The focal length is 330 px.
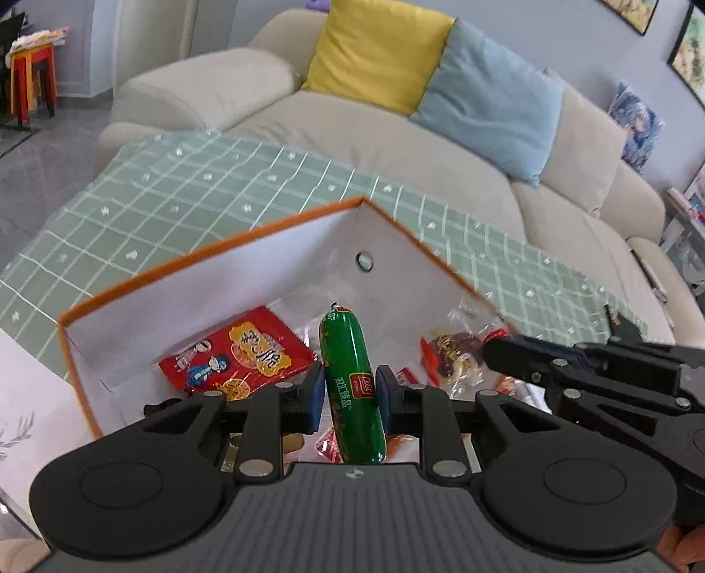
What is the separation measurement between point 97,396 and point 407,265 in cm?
29.2

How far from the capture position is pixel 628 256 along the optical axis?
0.849 metres

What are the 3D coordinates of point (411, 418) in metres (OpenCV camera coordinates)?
(0.018, 0.038, 0.096)

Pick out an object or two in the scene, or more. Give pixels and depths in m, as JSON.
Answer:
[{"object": "orange box", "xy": [211, 260], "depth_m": 0.224}, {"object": "green sausage", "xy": [352, 388], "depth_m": 0.134}]

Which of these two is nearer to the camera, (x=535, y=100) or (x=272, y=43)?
(x=535, y=100)

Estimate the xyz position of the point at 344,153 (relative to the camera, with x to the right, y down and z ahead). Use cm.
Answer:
(-1.9, -28.0, 61.5)

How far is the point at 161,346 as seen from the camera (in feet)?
0.801

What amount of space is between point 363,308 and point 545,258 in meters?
0.479

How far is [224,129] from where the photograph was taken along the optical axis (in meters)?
0.599

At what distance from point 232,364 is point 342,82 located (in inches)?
36.70

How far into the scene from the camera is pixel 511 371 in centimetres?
14.6

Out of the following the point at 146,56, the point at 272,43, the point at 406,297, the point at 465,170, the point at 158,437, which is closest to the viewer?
the point at 158,437

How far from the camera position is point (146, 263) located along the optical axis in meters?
0.322

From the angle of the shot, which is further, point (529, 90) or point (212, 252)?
point (529, 90)

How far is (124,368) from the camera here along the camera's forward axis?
222mm

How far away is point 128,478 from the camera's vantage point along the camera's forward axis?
48 millimetres

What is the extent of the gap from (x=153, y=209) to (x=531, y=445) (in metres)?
0.469

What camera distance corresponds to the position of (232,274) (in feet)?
0.835
